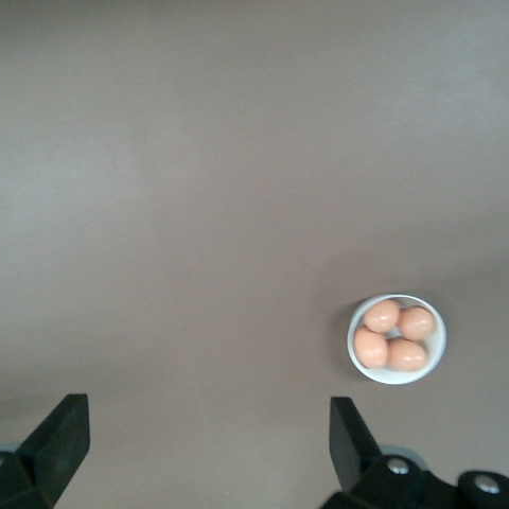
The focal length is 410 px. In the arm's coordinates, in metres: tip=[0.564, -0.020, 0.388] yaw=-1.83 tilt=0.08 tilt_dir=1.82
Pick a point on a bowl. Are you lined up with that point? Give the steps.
Bowl: at (434, 344)
Going straight down, the gripper lands at: (248, 256)
Error right in the picture: about 0.235 m
Error up in the picture: about -0.107 m
Picture right, in the arm's axes = (cos(yaw), sin(yaw)) = (cos(-1.83), sin(-1.83)) = (-0.256, -0.967)
Picture up, in the arm's axes = (-sin(yaw), cos(yaw)) = (0.967, -0.256)
Move = error right * picture right + error up * picture up = 0.235 * (-0.256, -0.967) + (-0.107) * (0.967, -0.256) = (-0.164, -0.200) m
Goal = tip + move = (0.564, -0.020) + (-0.164, -0.200) = (0.400, -0.220) m
Distance to move = sqrt((-0.164)^2 + (-0.200)^2) = 0.259 m
Lined up (within 0.02 m)? 0.259 >= 0.02, so no
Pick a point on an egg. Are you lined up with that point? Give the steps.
Egg: at (370, 347)
Going straight down, the gripper lands at: (248, 256)
Error right in the picture: about 0.153 m
Error up in the picture: about -0.107 m
Picture right, in the arm's axes = (cos(yaw), sin(yaw)) = (cos(-1.83), sin(-1.83)) = (-0.256, -0.967)
Picture up, in the arm's axes = (-sin(yaw), cos(yaw)) = (0.967, -0.256)
Move = error right * picture right + error up * picture up = 0.153 * (-0.256, -0.967) + (-0.107) * (0.967, -0.256) = (-0.143, -0.121) m
Goal = tip + move = (0.564, -0.020) + (-0.143, -0.121) = (0.421, -0.141) m
Distance to move = sqrt((-0.143)^2 + (-0.121)^2) = 0.187 m
Lined up (within 0.02 m)? 0.187 >= 0.02, so no
